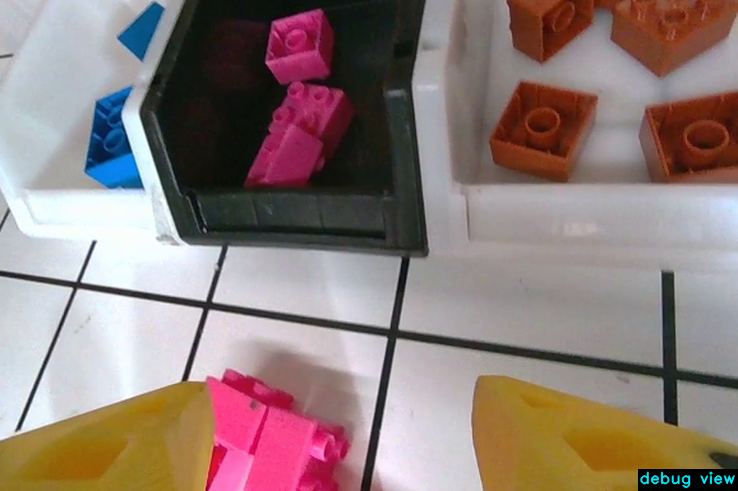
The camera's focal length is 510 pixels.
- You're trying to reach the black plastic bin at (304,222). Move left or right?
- Left.
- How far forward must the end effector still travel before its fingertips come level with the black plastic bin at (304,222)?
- ~12.1 centimeters.
